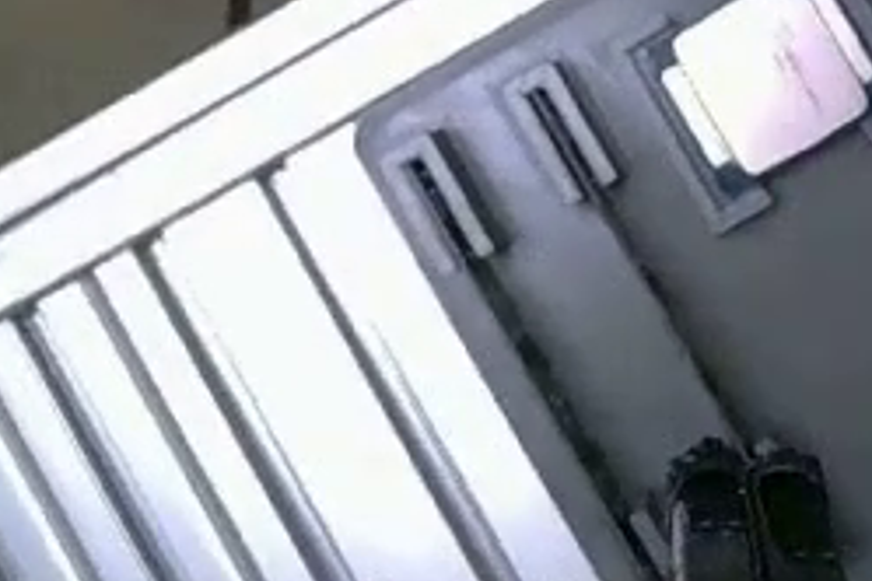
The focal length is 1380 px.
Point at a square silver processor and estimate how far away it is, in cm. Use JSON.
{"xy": [768, 75], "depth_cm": 35.3}
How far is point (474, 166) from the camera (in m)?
0.37
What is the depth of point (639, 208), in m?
0.36
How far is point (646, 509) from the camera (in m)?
0.35
